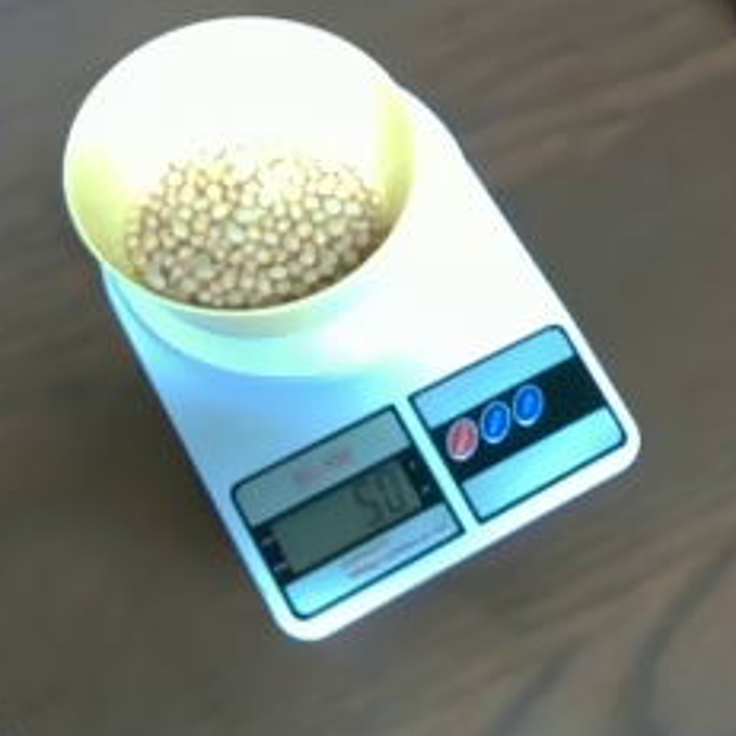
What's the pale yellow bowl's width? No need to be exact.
roughly 12 cm
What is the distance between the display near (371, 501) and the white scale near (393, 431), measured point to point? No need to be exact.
roughly 3 cm
